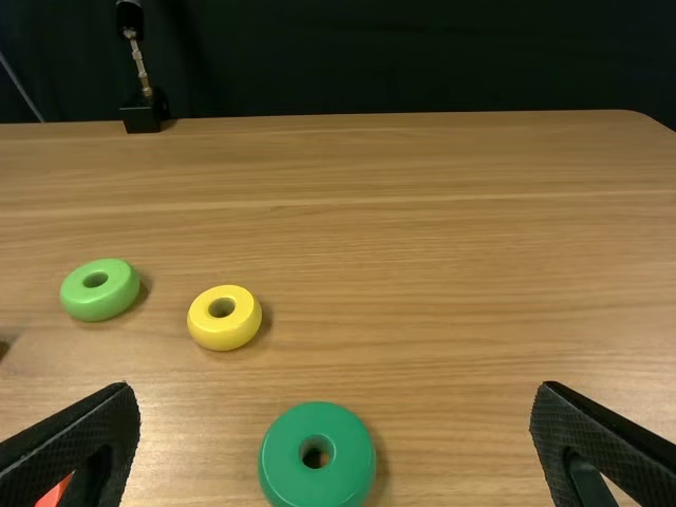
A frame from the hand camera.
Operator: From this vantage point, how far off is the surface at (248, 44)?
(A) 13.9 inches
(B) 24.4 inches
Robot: (B)
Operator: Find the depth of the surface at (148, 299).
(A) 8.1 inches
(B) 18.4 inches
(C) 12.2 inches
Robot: (C)
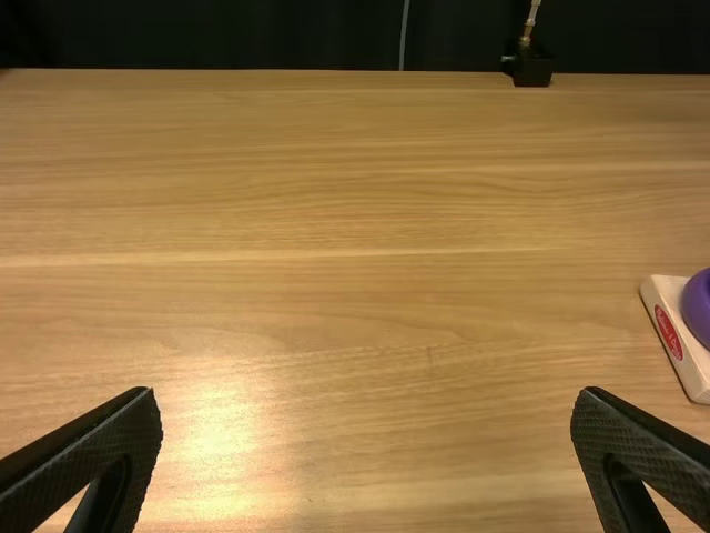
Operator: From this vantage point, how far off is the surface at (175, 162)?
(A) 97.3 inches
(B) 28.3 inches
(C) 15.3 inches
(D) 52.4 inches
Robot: (C)
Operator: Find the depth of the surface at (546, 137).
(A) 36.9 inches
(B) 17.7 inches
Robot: (B)
